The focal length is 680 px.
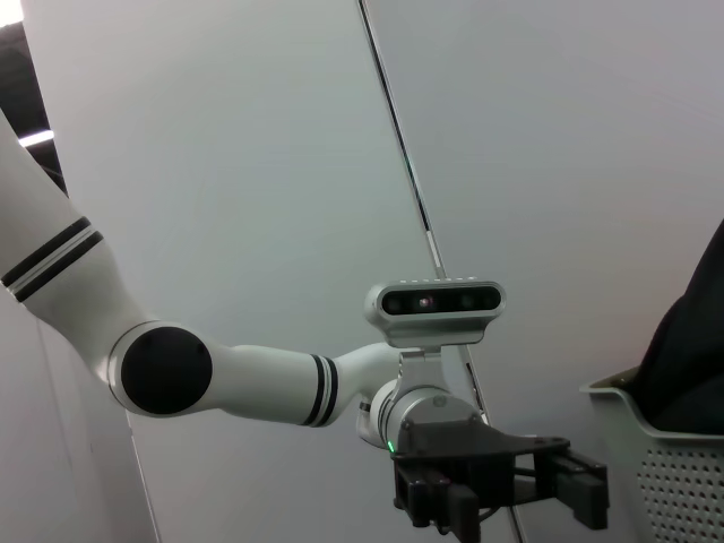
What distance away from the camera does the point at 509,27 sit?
2.362ft

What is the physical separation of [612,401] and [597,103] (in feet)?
1.085

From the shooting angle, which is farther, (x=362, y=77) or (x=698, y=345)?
(x=362, y=77)

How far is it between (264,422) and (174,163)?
295 millimetres

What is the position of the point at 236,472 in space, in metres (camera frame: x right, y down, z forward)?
(-0.139, 0.209, 0.723)

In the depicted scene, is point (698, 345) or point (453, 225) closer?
point (698, 345)

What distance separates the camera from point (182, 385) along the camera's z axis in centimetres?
44.6

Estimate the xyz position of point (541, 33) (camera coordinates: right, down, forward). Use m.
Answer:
(0.179, -0.250, 0.720)

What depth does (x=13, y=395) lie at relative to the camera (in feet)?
3.282

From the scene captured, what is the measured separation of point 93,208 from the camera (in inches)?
29.70

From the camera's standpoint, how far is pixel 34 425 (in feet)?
3.354

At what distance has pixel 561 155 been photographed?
2.355ft

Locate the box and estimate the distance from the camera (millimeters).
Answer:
[668, 464], 510 millimeters

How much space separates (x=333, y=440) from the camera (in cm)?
71.7

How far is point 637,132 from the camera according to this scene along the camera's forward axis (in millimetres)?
720

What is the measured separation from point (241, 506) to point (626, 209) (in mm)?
505

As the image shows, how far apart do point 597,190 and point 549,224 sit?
61mm
